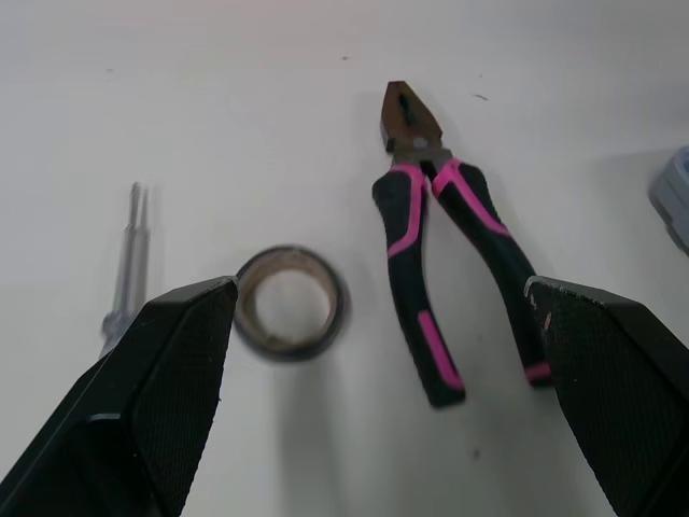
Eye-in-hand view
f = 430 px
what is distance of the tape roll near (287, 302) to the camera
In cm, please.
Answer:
It's about 16.4 cm away.
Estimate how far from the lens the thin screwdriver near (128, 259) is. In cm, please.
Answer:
Somewhere near 16.9 cm.
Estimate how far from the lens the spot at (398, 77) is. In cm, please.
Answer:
About 23.9 cm from the camera.
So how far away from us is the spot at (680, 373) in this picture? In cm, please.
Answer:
Maybe 6.0 cm.
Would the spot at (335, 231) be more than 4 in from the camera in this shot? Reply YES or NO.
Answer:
YES.
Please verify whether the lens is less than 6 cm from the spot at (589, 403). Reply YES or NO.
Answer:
NO.
